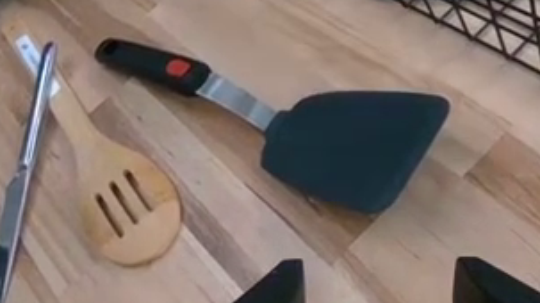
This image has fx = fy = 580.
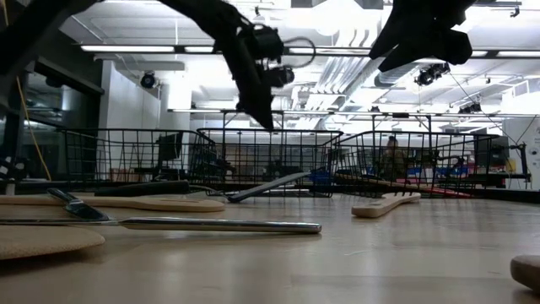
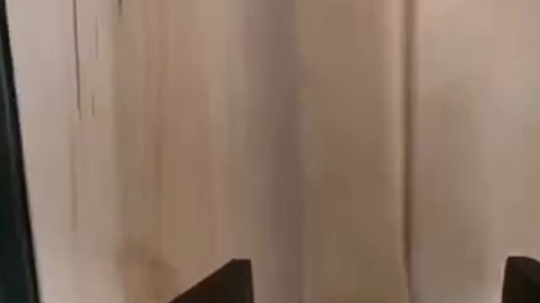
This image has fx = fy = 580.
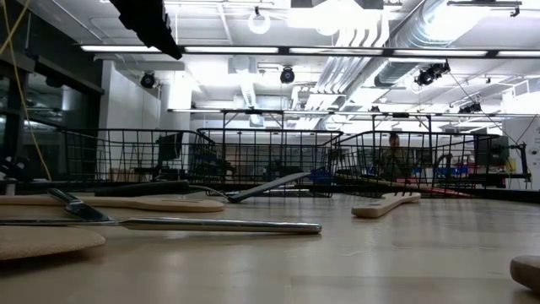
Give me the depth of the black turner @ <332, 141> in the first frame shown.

Looking through the camera, the black turner @ <332, 141> in the first frame shown is about 13.2 inches away.

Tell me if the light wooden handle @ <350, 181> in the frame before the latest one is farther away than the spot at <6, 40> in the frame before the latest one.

no

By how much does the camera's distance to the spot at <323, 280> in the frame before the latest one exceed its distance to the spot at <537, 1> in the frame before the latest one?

The distance from the camera to the spot at <323, 280> in the frame before the latest one minus the distance to the spot at <537, 1> in the frame before the latest one comes out to 0.9 inches.

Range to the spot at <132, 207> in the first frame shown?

The depth of the spot at <132, 207> in the first frame shown is 14.9 inches.

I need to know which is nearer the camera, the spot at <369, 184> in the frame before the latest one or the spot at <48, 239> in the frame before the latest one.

From the camera's viewpoint, the closer of the spot at <369, 184> in the frame before the latest one and the spot at <48, 239> in the frame before the latest one is the spot at <369, 184> in the frame before the latest one.

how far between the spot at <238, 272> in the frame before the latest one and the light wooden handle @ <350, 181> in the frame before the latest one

Between the spot at <238, 272> in the frame before the latest one and the light wooden handle @ <350, 181> in the frame before the latest one, the distance is 1.3 inches.

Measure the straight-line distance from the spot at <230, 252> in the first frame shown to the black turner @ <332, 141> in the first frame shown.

The segment joining the spot at <230, 252> in the first frame shown and the black turner @ <332, 141> in the first frame shown has a length of 3.5 inches.

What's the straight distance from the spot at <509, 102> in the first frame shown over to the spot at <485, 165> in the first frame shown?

The estimated distance from the spot at <485, 165> in the first frame shown to the spot at <509, 102> in the first frame shown is 1.7 inches.

